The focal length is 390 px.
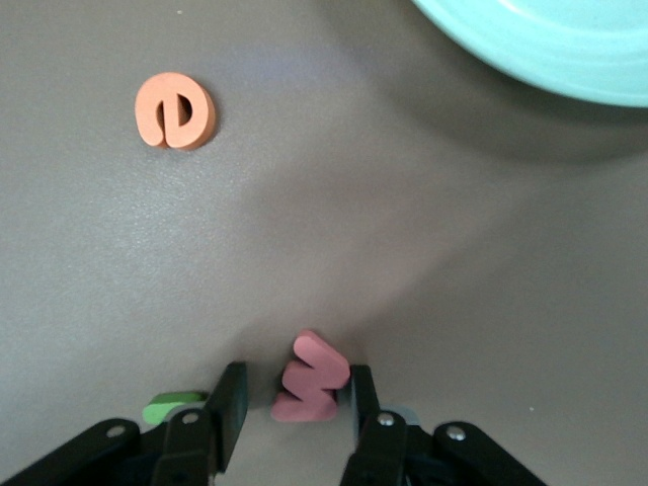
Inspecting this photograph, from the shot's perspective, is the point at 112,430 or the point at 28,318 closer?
the point at 112,430

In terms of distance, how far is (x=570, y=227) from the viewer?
14.5 cm

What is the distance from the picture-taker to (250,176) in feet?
0.47

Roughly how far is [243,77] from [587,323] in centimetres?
16.0

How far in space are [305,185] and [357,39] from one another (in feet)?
0.18

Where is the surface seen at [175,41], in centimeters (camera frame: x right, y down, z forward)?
(-5.4, -7.2, 13.8)

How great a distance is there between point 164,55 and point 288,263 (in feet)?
0.29

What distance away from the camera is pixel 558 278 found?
0.487ft

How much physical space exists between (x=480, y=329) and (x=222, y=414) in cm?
9.9

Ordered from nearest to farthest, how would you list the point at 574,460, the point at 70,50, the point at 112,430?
the point at 112,430
the point at 70,50
the point at 574,460

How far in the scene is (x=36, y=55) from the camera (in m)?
0.14

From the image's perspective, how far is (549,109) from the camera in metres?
0.14

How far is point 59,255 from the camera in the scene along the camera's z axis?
5.88 inches

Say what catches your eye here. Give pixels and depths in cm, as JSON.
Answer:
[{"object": "green plate", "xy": [567, 50], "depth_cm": 12.6}]

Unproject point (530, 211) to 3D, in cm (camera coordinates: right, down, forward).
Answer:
(7.5, -1.2, 14.5)

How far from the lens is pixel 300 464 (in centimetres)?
16.1

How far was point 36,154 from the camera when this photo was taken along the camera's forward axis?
144 mm
